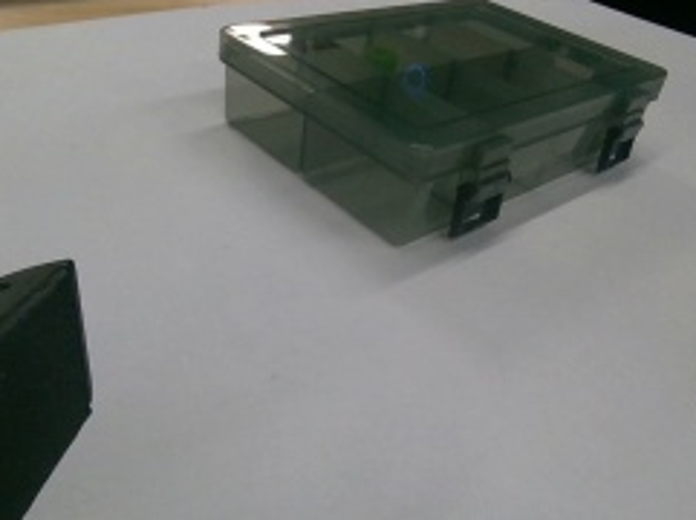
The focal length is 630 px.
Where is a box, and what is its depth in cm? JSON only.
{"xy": [437, 105], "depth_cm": 26.7}
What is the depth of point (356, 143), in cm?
24.2
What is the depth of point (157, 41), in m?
0.40
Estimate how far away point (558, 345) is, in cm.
22.0
